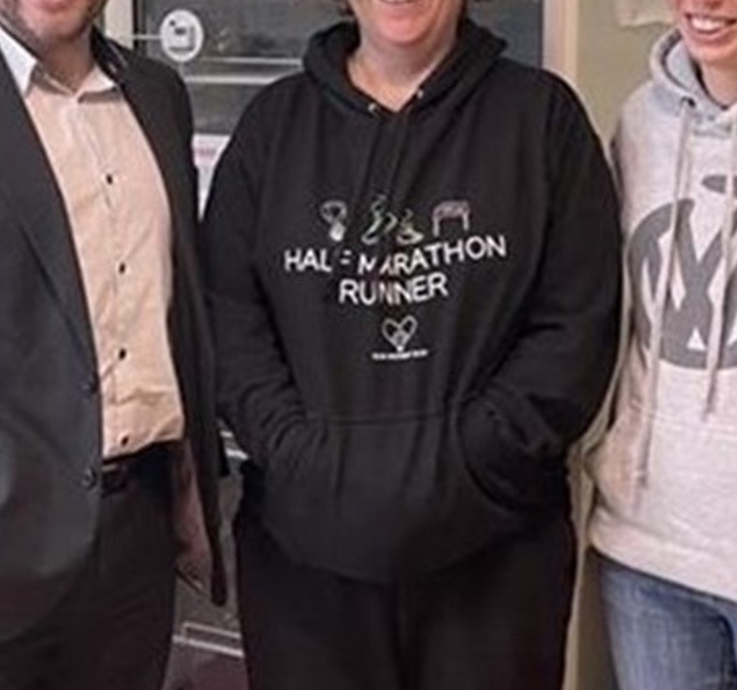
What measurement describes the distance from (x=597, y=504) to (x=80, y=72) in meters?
0.76

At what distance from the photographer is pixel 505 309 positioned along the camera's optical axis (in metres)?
1.80

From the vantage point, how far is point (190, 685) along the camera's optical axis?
262 cm

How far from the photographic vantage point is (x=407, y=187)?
5.95 feet

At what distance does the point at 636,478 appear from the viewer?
5.85 feet

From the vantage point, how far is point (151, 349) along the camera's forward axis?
185 centimetres

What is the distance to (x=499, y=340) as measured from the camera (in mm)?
1810

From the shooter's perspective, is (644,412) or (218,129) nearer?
(644,412)

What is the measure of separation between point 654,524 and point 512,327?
0.85ft

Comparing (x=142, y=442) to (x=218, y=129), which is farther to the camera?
(x=218, y=129)

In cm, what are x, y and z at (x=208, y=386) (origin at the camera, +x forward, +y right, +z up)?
(190, -18, -5)

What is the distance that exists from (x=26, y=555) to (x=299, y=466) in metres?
0.30

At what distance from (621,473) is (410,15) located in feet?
1.80

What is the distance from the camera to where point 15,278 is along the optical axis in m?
1.74

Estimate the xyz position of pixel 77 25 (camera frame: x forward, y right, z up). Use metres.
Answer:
(1.78, -0.31, 0.34)

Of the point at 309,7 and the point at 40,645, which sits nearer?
the point at 40,645

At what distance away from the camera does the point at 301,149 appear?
1.87m

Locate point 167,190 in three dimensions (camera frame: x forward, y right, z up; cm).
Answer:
(189, -23, 18)

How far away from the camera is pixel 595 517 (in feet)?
6.12

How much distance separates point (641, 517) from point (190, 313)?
56cm

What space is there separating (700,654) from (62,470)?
2.35 ft
